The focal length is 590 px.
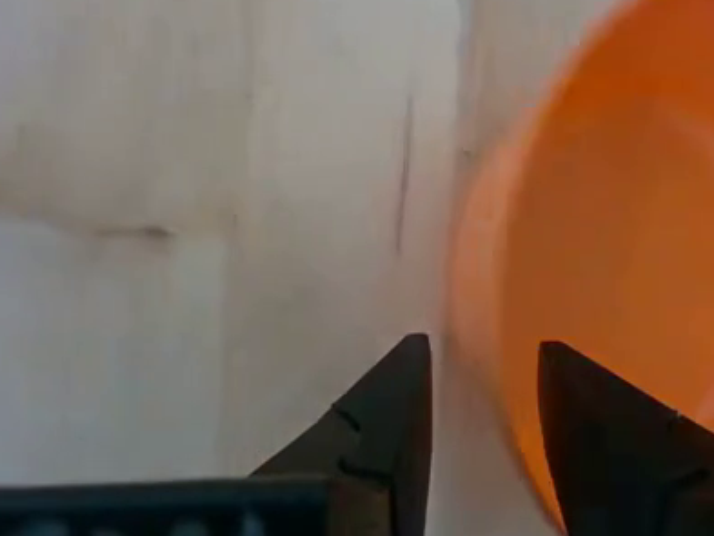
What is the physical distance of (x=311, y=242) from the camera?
121mm

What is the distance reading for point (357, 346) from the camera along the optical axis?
0.124 metres

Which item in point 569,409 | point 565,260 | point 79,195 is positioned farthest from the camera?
point 565,260

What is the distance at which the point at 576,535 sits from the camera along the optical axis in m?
0.081

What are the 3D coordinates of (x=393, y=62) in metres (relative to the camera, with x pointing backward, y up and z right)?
(-0.124, 0.044, 0.008)

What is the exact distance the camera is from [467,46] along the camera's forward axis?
12.9cm

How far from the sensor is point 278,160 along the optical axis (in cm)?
11.9

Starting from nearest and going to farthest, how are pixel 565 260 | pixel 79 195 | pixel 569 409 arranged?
pixel 569 409 → pixel 79 195 → pixel 565 260

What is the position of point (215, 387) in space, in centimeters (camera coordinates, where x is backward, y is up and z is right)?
(-11.7, -2.3, -2.6)

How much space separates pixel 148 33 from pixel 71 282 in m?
0.047

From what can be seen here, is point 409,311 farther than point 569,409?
Yes

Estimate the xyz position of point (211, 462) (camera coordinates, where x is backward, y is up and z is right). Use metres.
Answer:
(-0.117, -0.037, -0.027)

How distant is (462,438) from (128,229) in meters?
0.081

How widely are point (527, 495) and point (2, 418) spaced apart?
10.7cm

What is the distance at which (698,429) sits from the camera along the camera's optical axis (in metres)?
0.066

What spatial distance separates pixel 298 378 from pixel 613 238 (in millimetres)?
80

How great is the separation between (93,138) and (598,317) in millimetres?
112

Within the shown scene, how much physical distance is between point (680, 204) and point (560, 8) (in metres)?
0.058

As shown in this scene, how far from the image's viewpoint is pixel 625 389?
0.261 ft

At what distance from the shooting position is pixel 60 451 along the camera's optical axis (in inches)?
4.35

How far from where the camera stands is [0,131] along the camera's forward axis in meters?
0.107

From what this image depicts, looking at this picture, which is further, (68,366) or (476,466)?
(476,466)
